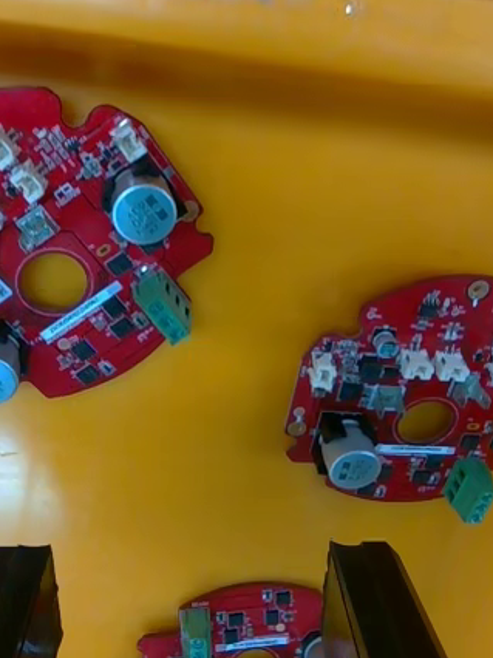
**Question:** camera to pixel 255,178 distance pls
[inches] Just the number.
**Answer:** 6.7

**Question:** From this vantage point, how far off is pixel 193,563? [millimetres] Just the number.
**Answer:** 228

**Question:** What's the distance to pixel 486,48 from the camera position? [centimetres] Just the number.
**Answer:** 10.3

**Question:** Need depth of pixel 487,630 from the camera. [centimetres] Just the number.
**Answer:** 26.5

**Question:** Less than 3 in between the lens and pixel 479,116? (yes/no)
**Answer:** no

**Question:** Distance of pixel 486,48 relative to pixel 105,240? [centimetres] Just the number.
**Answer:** 10.3

